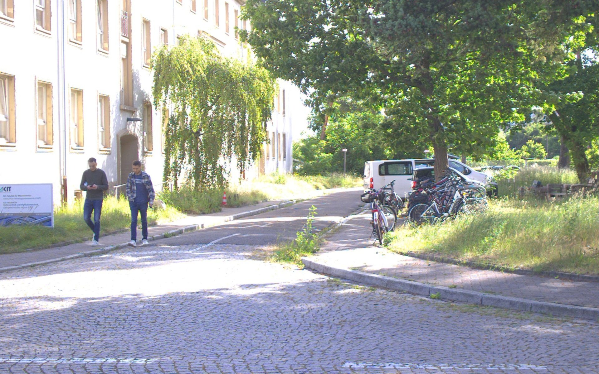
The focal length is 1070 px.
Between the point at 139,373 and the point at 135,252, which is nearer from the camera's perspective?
the point at 139,373

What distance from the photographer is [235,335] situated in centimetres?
991

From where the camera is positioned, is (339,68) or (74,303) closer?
(74,303)

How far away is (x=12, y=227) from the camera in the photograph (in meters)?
23.5

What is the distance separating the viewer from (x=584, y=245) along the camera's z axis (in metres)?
16.4

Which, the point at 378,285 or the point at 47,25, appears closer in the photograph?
the point at 378,285

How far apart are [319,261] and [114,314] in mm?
6129

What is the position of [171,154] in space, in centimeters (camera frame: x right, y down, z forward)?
(-545, -125, 4610)

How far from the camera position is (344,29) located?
3407 cm

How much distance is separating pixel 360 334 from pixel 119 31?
3071cm

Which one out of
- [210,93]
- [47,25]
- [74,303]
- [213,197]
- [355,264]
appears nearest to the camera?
[74,303]

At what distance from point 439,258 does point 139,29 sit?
27.6 metres

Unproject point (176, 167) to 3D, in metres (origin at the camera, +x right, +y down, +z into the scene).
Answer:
(-4.90, -0.64, 43.32)

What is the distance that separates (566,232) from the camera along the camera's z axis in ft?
59.2

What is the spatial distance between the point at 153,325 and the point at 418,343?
2.78 meters

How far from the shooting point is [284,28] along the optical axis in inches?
1233

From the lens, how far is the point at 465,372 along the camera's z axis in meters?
7.76

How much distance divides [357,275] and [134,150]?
28.1m

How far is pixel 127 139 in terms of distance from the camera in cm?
3970

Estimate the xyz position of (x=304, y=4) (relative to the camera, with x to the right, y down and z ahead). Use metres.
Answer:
(0.22, -5.29, 31.84)

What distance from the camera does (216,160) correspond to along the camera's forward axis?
44274mm

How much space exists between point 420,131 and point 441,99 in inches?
44.7

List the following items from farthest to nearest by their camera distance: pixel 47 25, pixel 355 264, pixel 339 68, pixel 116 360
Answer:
1. pixel 47 25
2. pixel 339 68
3. pixel 355 264
4. pixel 116 360
